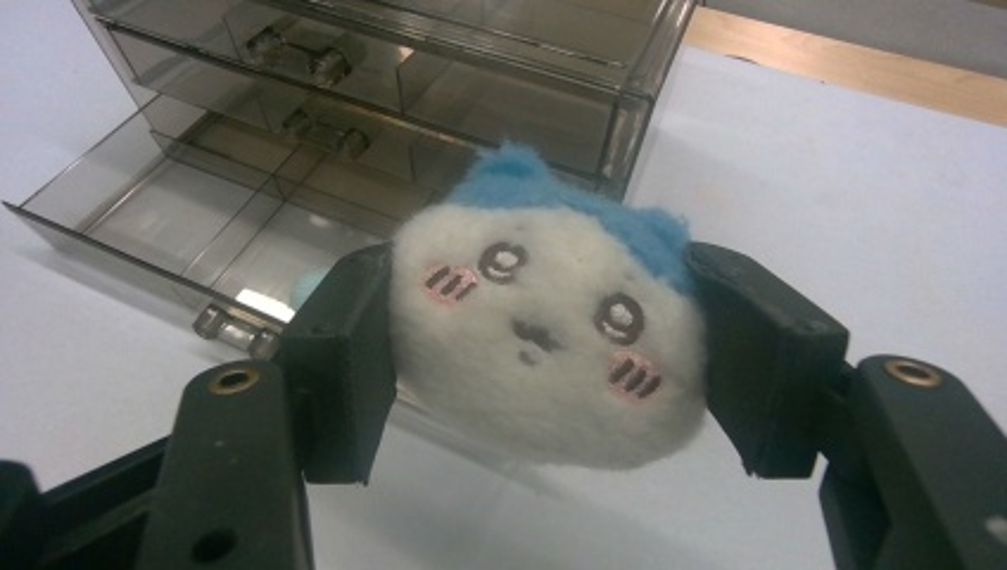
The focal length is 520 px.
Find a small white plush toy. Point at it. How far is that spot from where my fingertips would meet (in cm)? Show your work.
Where the fingertips would meet: pixel (543, 324), depth ≈ 11.2 cm
Small white plush toy: pixel (549, 350), depth ≈ 7.1 cm
Ahead = object depth − fingertip depth = 7.1 − 11.2 = -4.1 cm
Right of the fingertips ≈ -0.2 cm
Down from the fingertips ≈ 0.1 cm
Straight-line distance = √(ahead² + right² + down²) = √((-4.1)² + (-0.2)² + 0.1²) = 4.1 cm
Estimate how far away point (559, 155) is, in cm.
16.6
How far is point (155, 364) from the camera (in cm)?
20.0
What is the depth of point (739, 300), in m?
0.072
